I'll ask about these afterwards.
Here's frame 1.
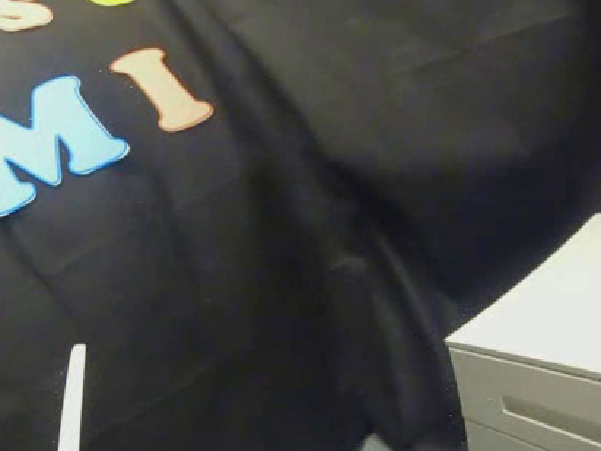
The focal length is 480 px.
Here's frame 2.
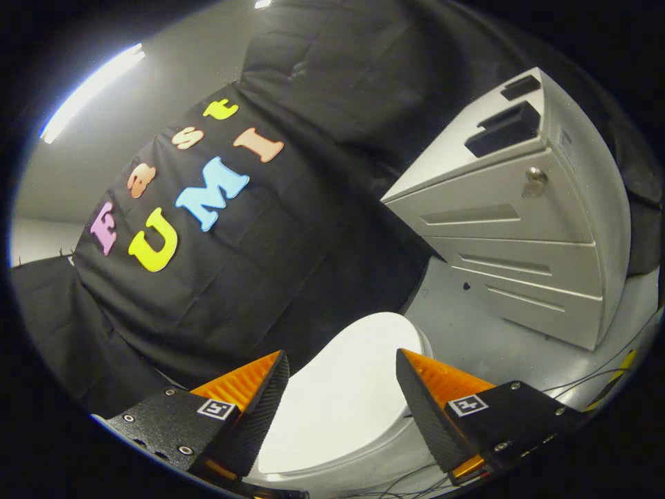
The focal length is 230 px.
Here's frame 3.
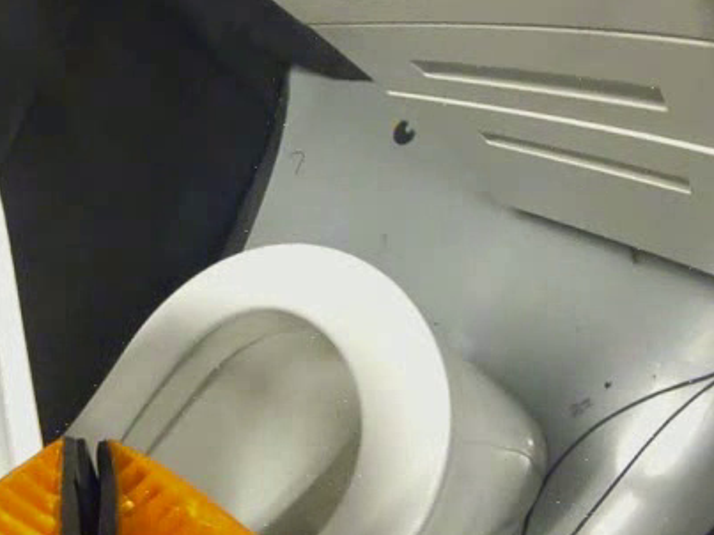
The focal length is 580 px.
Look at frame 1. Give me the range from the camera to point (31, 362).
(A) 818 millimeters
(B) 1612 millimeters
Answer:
A
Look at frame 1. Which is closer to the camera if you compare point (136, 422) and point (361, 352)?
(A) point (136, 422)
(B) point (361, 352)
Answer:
A
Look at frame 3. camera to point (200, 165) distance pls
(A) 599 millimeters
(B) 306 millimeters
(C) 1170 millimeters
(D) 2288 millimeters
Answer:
C
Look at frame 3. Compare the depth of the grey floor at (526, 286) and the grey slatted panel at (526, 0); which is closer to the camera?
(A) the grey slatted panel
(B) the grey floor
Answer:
A
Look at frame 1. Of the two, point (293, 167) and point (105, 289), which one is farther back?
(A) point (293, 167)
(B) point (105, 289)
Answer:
A
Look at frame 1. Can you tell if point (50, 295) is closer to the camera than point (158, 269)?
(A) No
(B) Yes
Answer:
B
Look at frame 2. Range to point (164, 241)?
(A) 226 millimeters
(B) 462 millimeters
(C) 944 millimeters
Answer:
C
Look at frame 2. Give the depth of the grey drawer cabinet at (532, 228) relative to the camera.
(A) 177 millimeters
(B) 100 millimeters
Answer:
A
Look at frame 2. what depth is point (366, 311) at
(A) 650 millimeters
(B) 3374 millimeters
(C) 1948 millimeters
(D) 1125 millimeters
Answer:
D
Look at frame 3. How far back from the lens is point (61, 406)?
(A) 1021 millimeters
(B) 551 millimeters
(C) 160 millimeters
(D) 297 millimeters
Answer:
A
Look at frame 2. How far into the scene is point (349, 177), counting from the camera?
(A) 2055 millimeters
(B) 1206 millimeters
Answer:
B
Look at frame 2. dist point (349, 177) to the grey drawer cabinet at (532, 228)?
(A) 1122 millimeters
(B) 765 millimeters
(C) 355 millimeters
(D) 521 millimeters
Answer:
A
